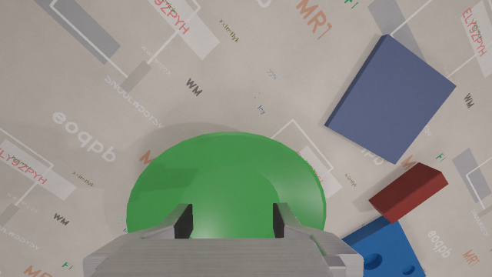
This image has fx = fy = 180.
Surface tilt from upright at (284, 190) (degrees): 66
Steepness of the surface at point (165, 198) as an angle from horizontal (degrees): 27
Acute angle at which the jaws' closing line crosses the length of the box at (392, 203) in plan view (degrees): 42
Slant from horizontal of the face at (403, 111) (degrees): 0
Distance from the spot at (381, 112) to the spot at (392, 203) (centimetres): 9.2
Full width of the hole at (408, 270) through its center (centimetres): 1.6
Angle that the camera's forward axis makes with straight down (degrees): 18
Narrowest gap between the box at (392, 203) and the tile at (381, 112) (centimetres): 2.3
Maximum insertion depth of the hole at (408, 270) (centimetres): 0.4
